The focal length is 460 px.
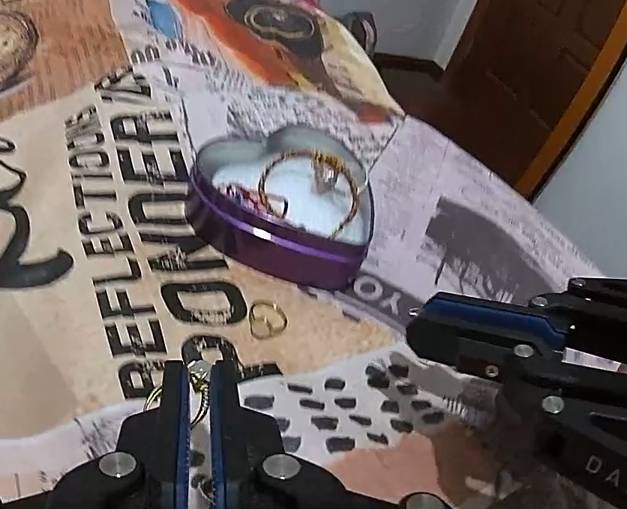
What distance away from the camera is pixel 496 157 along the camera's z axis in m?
1.956

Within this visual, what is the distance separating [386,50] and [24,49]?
1909mm

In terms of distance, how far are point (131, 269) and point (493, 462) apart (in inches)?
7.24

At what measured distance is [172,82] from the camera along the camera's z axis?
1.236ft

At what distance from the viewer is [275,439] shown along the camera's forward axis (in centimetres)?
8.9

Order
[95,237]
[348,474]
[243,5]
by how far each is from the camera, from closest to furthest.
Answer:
1. [348,474]
2. [95,237]
3. [243,5]

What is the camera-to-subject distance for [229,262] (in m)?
0.231

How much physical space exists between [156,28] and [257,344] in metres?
0.453

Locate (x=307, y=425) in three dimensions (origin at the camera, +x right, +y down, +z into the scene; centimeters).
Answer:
(0.0, 6.7, 17.4)

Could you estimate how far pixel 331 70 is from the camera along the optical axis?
641 millimetres

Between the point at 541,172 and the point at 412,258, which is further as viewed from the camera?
the point at 541,172

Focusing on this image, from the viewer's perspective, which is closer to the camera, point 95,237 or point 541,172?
point 95,237

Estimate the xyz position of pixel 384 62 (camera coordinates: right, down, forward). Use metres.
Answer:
(0.370, -0.893, 2.045)

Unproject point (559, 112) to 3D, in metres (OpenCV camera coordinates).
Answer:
(1.063, -0.572, 1.679)

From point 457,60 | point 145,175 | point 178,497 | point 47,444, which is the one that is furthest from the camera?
point 457,60

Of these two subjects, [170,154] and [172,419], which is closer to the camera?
[172,419]

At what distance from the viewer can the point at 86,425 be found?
0.454 feet

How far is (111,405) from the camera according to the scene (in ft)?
0.474

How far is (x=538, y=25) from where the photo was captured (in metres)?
1.644

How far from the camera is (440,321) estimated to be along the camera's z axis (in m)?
0.166

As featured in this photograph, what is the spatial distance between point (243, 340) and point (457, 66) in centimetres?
223.7

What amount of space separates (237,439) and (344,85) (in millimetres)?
612

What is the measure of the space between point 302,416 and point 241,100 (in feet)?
0.770
